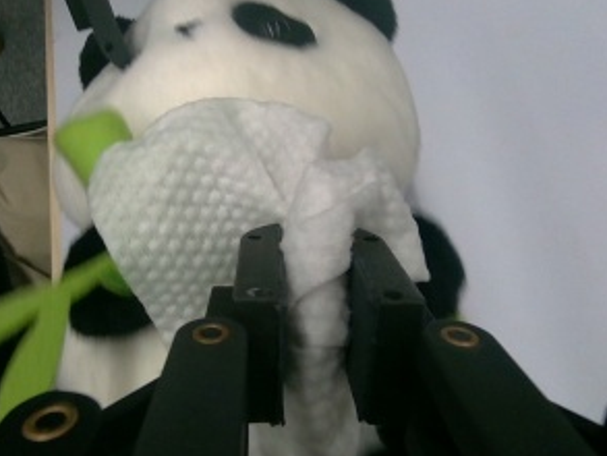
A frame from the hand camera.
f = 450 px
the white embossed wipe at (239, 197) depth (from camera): 110mm
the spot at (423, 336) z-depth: 71mm
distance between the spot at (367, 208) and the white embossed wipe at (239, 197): 31mm
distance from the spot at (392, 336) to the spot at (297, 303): 21mm
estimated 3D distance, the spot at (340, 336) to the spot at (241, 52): 103mm
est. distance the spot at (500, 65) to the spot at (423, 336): 261mm
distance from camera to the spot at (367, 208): 107mm
